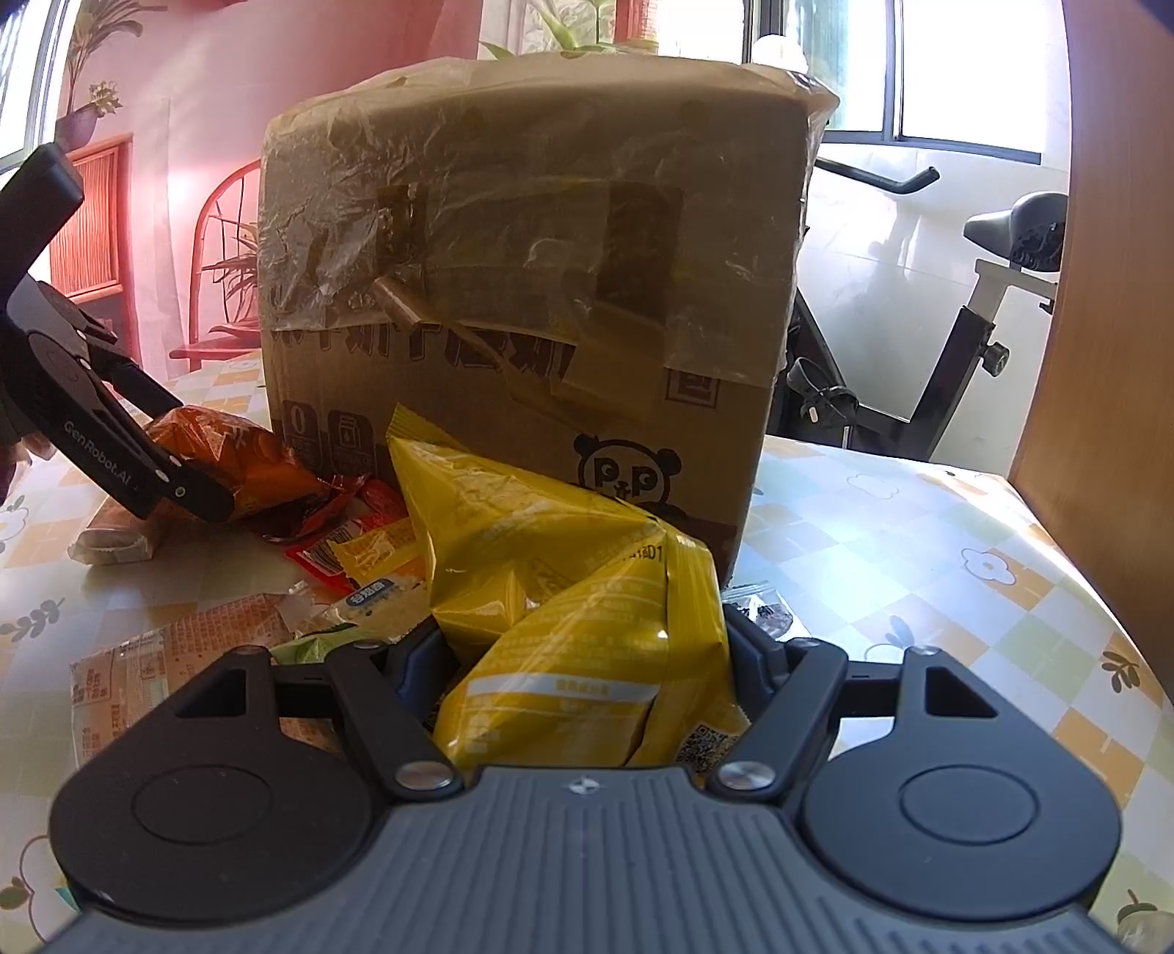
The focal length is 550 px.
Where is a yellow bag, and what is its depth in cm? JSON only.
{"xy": [580, 610], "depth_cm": 9.8}
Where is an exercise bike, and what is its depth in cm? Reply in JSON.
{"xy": [817, 409], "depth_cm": 82.0}
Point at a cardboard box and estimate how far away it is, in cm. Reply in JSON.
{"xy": [593, 223], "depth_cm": 19.4}
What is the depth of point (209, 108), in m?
0.616
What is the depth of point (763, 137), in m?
0.160
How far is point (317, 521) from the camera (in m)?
0.249
